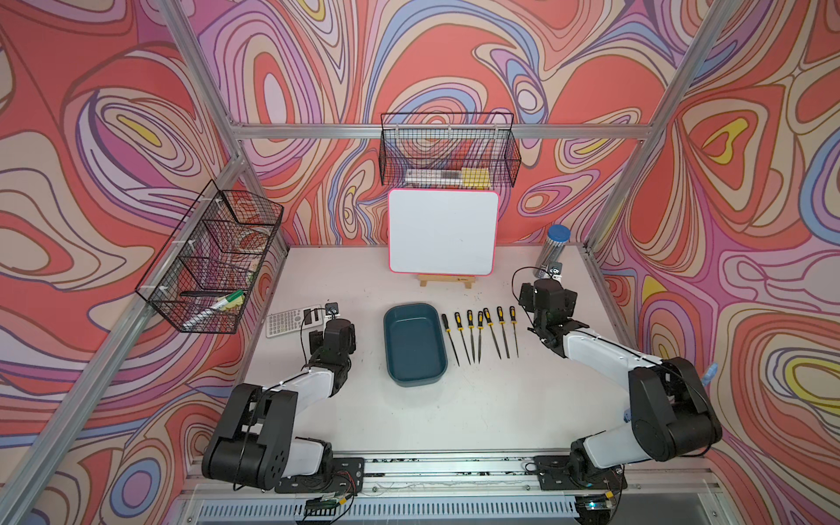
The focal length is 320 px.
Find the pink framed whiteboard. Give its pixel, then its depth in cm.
(431, 231), 102.6 cm
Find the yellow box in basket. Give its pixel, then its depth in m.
(472, 178), 0.834 m
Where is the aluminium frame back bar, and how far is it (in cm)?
(635, 132), 91.2 cm
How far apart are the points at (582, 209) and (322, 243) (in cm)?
97.8
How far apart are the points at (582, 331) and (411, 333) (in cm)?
50.1
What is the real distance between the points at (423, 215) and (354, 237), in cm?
34.7
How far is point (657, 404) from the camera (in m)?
0.45
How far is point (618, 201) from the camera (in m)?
1.08
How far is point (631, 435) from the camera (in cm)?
51.0
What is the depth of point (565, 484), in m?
0.73
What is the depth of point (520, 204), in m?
1.13
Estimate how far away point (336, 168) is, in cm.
101.8
